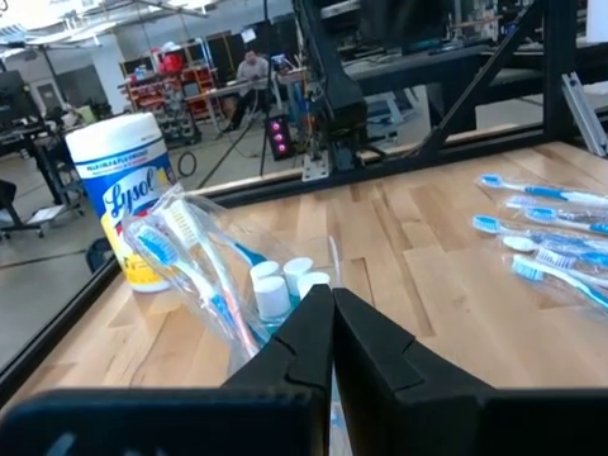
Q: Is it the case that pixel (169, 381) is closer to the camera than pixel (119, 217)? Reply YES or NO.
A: YES
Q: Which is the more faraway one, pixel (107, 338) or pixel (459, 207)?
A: Pixel (459, 207), it's more distant.
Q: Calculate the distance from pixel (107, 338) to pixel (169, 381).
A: Best guess: 134 mm.
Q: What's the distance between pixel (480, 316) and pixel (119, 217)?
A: It's about 419 mm.
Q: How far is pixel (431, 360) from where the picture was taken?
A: 67 mm or so.
